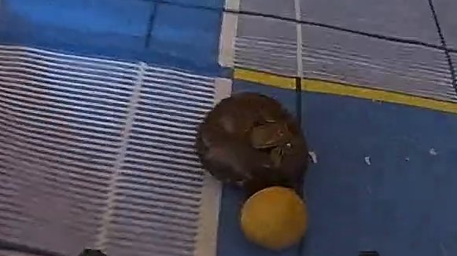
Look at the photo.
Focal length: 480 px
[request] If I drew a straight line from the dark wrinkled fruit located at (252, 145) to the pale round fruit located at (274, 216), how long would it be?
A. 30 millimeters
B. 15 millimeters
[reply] A
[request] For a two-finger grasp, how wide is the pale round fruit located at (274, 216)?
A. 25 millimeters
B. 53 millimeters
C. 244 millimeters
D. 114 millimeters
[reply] A
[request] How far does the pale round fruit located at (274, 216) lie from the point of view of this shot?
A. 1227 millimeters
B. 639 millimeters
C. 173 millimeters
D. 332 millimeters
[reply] C
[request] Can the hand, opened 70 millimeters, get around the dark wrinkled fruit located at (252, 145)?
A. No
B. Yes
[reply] B
